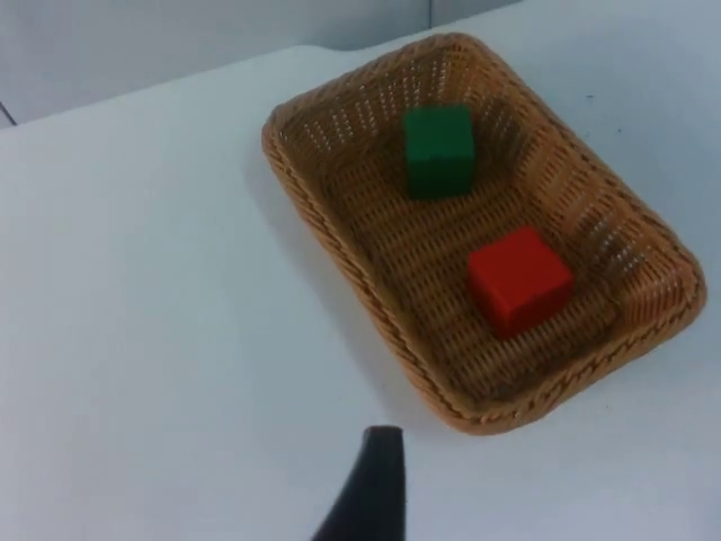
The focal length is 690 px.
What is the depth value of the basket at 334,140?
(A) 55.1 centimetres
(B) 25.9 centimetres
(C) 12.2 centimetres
A
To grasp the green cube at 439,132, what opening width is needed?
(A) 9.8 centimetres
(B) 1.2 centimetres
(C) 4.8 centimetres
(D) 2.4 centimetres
C
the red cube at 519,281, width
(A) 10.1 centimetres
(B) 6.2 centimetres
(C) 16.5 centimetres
B
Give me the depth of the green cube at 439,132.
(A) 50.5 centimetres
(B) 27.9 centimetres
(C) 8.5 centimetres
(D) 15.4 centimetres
A
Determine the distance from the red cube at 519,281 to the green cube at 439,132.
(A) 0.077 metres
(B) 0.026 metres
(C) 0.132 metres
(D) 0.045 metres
C
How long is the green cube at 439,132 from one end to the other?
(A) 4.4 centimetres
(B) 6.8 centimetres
B
